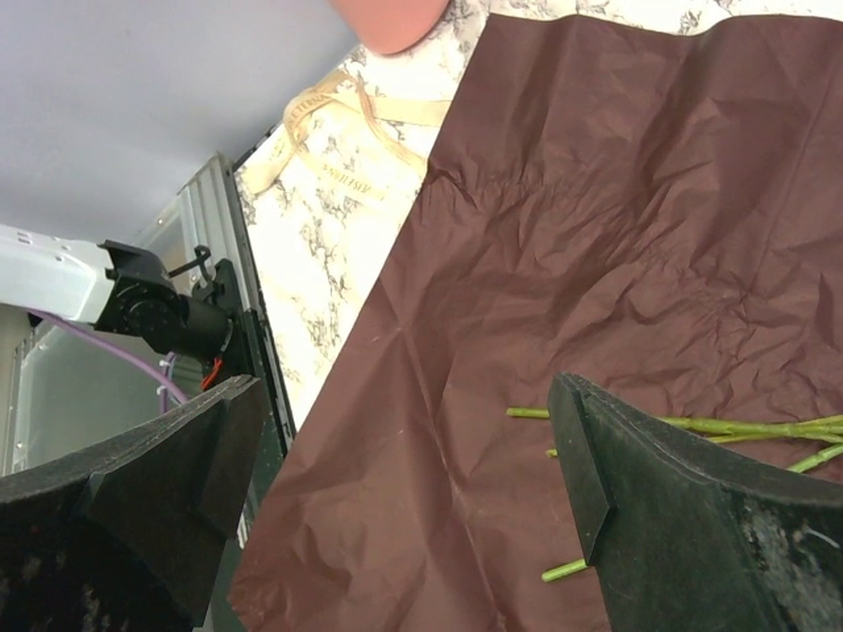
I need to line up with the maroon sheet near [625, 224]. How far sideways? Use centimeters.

right by 14.6

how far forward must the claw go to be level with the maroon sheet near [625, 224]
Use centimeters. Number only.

20.0

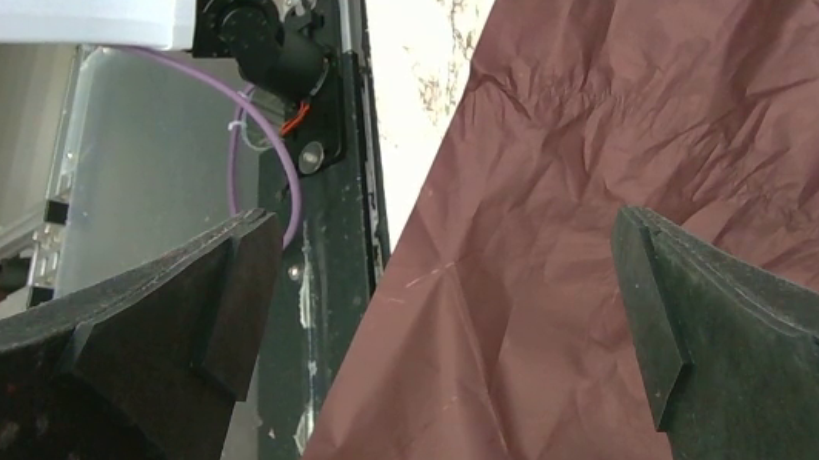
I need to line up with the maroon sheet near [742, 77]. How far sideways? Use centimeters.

right by 16.5

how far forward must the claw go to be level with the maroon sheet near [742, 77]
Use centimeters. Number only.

17.2

